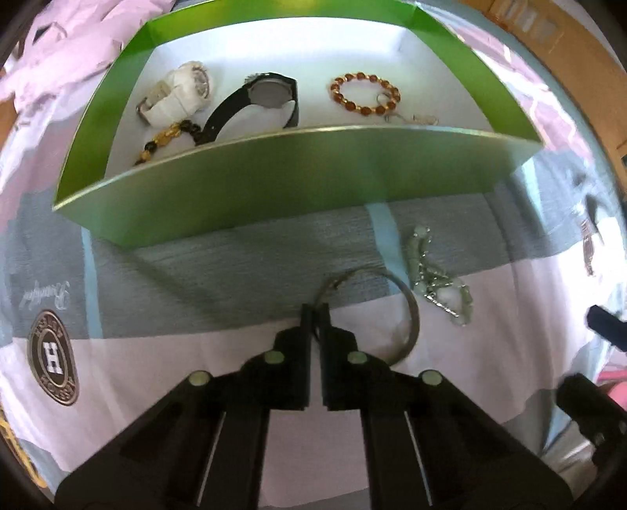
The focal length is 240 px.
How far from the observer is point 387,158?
9.3 cm

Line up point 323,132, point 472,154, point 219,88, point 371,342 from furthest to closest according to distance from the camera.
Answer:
point 219,88 → point 371,342 → point 472,154 → point 323,132

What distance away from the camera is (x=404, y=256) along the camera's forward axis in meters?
0.14

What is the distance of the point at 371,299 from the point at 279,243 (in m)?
0.06

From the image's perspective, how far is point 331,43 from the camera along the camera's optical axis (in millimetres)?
187

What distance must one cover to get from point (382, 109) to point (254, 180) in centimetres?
13.7

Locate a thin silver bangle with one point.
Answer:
(412,314)

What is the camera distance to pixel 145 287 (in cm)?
11.9

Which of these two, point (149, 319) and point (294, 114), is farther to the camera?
point (294, 114)

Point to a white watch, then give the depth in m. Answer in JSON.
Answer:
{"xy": [184, 94], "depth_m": 0.125}

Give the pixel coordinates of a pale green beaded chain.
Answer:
[439,279]

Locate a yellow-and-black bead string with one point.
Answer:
(169, 135)

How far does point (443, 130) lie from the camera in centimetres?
7.6

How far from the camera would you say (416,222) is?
14.4 centimetres

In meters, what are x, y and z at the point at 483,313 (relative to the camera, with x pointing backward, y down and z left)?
(-0.133, 0.044, -0.118)

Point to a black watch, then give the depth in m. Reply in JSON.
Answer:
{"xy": [267, 98], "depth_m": 0.149}

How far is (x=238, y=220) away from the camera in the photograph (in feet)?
0.41

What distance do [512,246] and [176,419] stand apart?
23.3cm

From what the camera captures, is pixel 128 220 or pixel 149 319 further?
pixel 149 319

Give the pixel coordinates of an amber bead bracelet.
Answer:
[365,94]

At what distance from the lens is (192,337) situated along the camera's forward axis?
0.12m

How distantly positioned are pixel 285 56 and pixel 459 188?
0.20 m

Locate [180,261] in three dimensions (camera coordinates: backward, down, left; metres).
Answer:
(-0.125, 0.006, 0.078)
